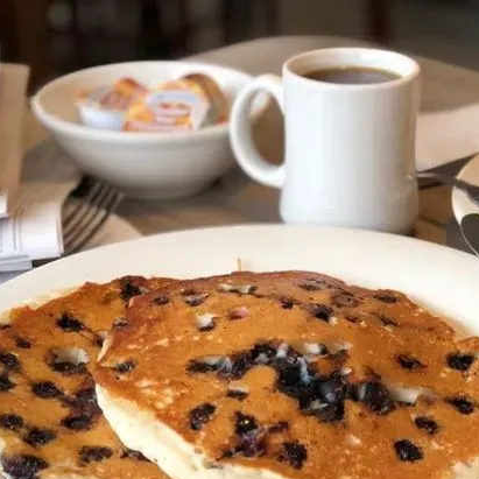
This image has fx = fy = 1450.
> Report the point-to-point distance between the blueberry pancake near (305, 398) and the bowl rim near (133, 136).
25.9 cm or so.
> Given the bottom pancake near (62, 413) and the white coffee mug near (339, 141), return the one farther from the camera.
Farther: the white coffee mug
> How broad is the white coffee mug near (339, 141)?
Probably around 9.5 cm.
